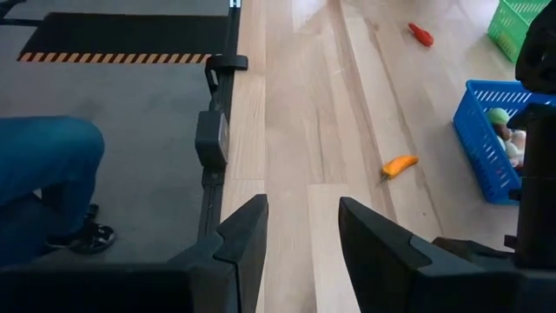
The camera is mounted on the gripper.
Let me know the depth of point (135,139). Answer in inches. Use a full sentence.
Relative to the camera, point (135,139) sits at a depth of 53 inches.

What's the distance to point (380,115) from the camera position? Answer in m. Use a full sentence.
Point (380,115) sits 0.38 metres from the camera.

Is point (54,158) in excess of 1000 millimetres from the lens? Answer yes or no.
No.

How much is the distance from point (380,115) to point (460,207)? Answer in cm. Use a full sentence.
The real-world distance between point (380,115) and point (460,207) is approximately 15 centimetres.

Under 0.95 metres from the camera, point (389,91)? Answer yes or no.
Yes.

